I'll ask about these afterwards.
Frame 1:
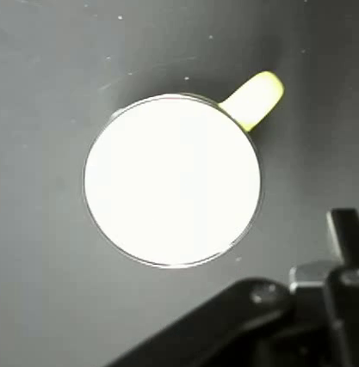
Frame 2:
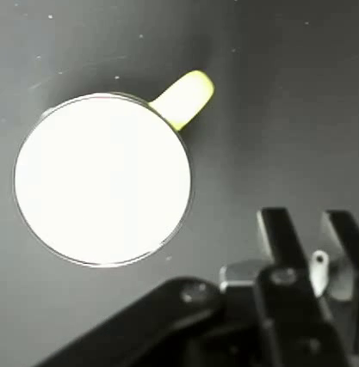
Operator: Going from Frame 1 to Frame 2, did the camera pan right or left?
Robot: right
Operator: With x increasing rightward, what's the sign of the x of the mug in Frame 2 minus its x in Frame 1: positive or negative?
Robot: negative
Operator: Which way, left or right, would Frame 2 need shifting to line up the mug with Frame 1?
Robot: right
